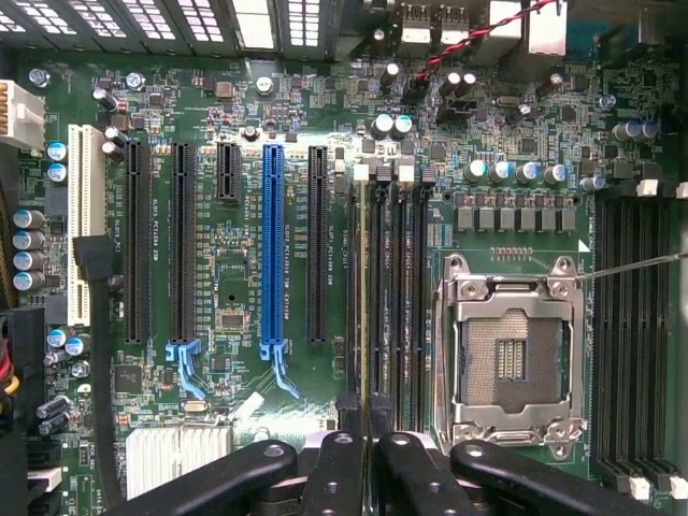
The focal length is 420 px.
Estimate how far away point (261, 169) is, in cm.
20.0
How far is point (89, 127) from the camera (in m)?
0.179
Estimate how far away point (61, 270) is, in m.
0.193
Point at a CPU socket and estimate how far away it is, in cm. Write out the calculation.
Location: (507, 378)
Endpoints: (434, 356), (582, 356)
Apparent size = 582 - 434 = 148 px
Actual size ≈ 7.6 cm
Depth = focal length * actual size / apparent size = 420 * 7.6 / 148 = 21.6 cm
